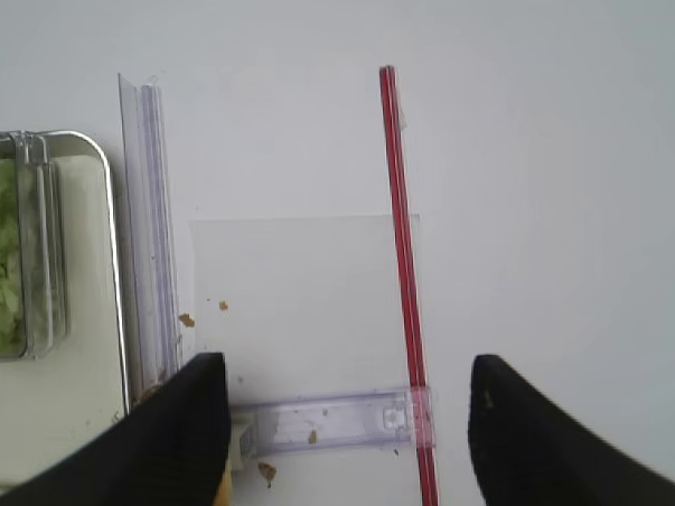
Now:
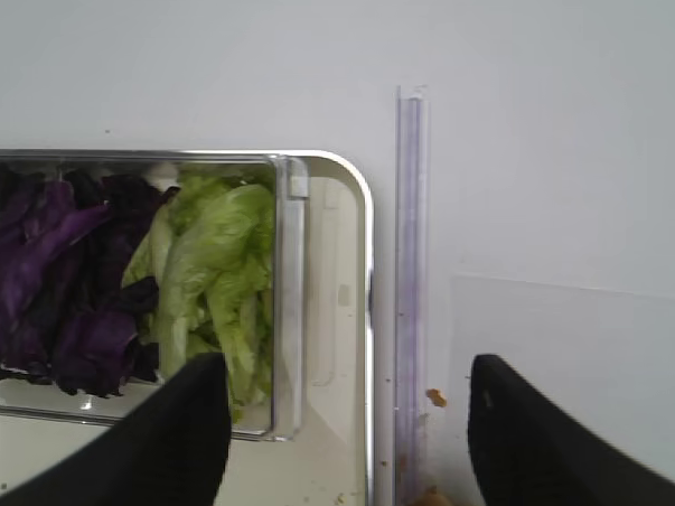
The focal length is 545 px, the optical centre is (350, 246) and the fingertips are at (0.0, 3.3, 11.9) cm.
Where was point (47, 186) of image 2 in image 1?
out of view
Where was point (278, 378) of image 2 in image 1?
[30, 313]
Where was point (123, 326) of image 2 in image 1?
out of view
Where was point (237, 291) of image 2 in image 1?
out of view
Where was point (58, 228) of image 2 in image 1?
out of view
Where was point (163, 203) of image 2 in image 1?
out of view
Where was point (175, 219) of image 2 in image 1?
out of view
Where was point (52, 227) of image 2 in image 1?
out of view
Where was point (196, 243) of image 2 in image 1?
out of view
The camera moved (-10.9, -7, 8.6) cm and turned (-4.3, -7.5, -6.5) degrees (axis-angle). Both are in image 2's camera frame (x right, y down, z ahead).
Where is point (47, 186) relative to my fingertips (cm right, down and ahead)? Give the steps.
Match in image 1: out of view, so can't triangulate
Estimated depth ≈ 29.8 cm
Right of the camera ≈ -16.4 cm
Down from the camera ≈ -3.2 cm
From the fingertips = (right, down, depth) - fingertips = (-16.4, -3.2, 29.8) - (0.0, 3.3, 11.9) = (-16.4, -6.5, 17.9) cm
Between the fingers? no
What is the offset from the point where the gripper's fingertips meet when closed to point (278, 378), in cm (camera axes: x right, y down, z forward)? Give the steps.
Match in image 1: (30, 313)
Lens distortion: small
Corrected for the turn = (30, 313) rotated by (4.3, 7.5, 6.5) degrees = (118, 239)
Shift in x = 118 - 278 = -160 px
Pixels from centre = 118 - 350 = -232 px
Depth = (focal length · move right - pixels from centre · move ahead) / shift = (545 · (-10.9) - (-232) · 8.6) / (-160) = (-5940.5 - (-1995.2)) / (-160) = -3945.3 / (-160) = 24.7 cm
Right of the camera = (x - centre x) · depth / focal length = (278 - 350) · 24.7 / 545 = -3.3 cm
Down from the camera = (y - centre y) · depth / focal length = (378 - 246) · 24.7 / 545 = 6.0 cm
From the fingertips = (right, down, depth) - fingertips = (-3.3, 6.0, 24.7) - (0.0, 3.3, 11.9) = (-3.3, 2.7, 12.8) cm
Between the fingers? no
